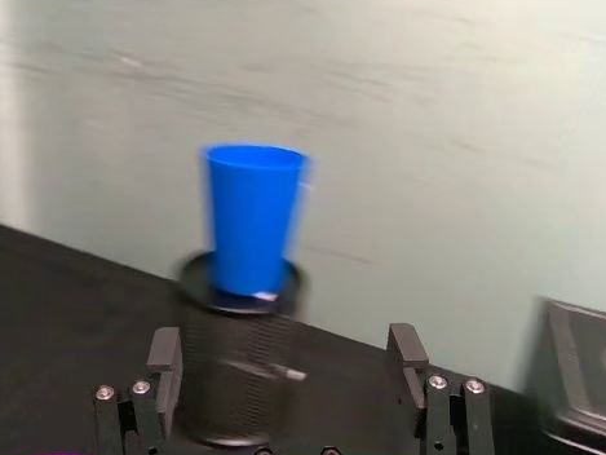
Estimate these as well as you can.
Prompt: length the blue cup near (252, 216) please
[A] 366 millimetres
[B] 50 millimetres
[C] 189 millimetres
[D] 97 millimetres
Response: D

Prompt: How wide does the hand have to open to take the blue cup near (252, 216)?
[A] 49 millimetres
[B] 23 millimetres
[C] 34 millimetres
Response: A

Prompt: Let me know the depth of the blue cup near (252, 216).
[A] 47 millimetres
[B] 86 millimetres
[C] 285 millimetres
[D] 157 millimetres
Response: C

